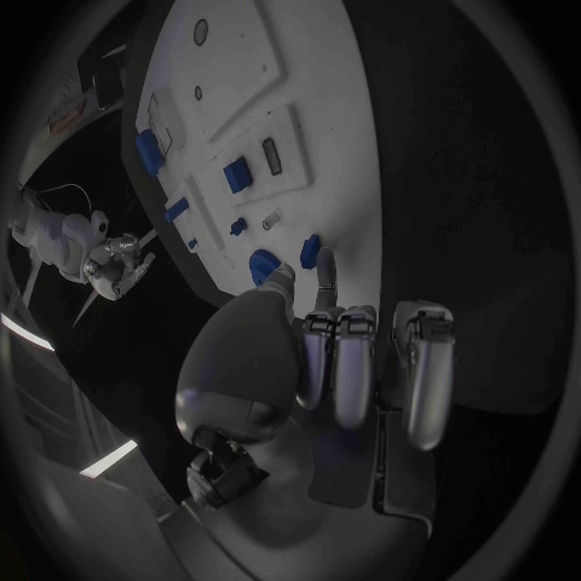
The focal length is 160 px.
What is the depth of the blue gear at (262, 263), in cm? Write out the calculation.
Real size ≈ 3.7 cm
Edge pixels: (252, 274), (271, 254)
Size in the image = √((271 - 252)² + (274 - 254)²) = 28 px
Depth = focal length · real size / size in the image = 160 · 3.7 / 28 = 21.1 cm
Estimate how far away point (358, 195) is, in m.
0.107
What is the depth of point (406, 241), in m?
0.111
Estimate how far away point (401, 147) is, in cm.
7.6
